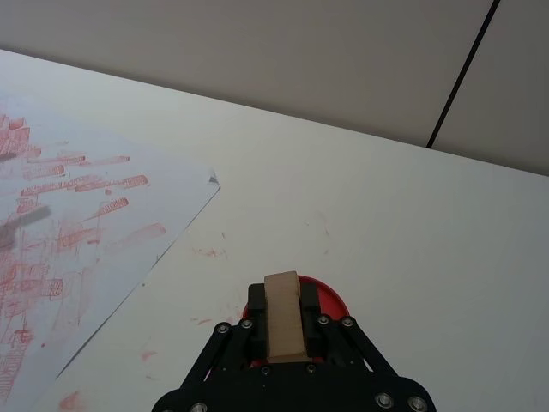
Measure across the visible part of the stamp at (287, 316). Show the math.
Actual span ~ 1.5 cm
Opposite edges: (267, 318), (300, 316)
Apparent span = sqrt((300 - 267)**2 + (318 - 316)**2) = 33 px
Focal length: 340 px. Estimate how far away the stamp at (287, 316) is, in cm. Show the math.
Depth = focal length * actual span / apparent span = 340 * 1.5 / 33 = 15.5 cm
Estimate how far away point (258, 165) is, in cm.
29.8
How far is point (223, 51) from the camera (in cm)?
35.0
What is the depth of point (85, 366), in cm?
18.5
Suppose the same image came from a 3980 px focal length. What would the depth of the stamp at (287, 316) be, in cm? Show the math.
Depth = focal length * actual span / apparent span = 3980 * 1.5 / 33 = 180.9 cm
